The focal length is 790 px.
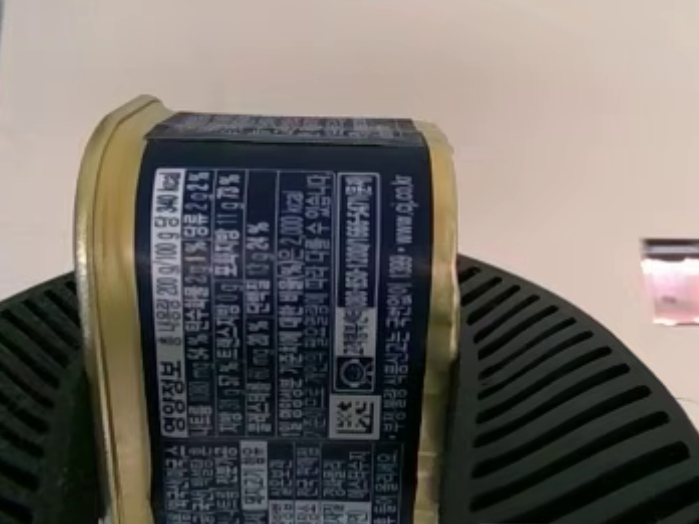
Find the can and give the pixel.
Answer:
(296, 418)

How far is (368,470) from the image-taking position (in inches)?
4.22

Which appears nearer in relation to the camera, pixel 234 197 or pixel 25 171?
pixel 234 197

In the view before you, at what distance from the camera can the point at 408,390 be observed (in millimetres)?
104

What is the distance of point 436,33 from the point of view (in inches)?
18.58

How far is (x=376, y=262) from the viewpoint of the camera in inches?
3.94

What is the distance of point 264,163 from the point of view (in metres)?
0.100

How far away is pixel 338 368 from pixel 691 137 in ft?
1.470

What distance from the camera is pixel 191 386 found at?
0.336ft

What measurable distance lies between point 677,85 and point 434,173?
0.452 metres

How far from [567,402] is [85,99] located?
0.376m

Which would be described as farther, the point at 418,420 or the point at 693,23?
the point at 693,23

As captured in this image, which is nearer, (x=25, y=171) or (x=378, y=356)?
(x=378, y=356)

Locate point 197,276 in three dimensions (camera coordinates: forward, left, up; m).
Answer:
(0.099, 0.019, -0.002)

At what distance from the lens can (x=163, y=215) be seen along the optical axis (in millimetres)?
97

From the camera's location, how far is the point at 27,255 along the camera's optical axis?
15.14 inches

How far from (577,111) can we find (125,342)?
16.62 inches

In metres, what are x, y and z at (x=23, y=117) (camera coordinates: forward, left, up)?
(0.405, 0.171, 0.076)
